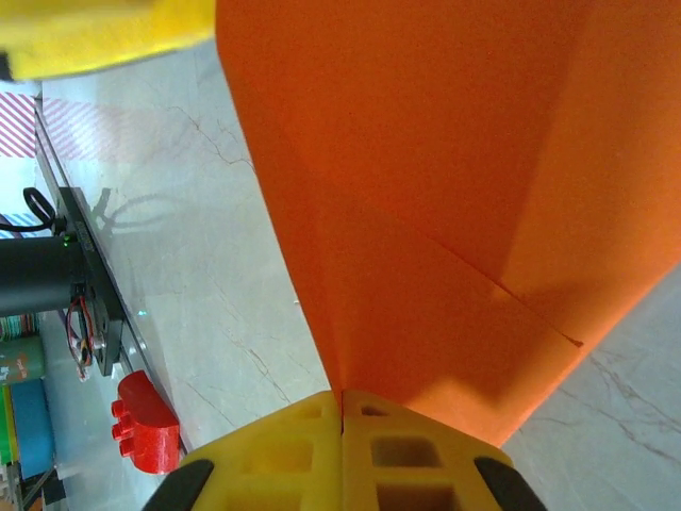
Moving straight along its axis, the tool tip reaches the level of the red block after 9.3cm.
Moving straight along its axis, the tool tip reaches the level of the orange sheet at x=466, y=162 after 1.3cm.
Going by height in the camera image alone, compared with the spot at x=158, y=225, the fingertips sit lower.
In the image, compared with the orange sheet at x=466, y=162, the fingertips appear lower.
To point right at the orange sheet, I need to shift 2.4cm to the right and 5.3cm up.
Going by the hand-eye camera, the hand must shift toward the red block down.
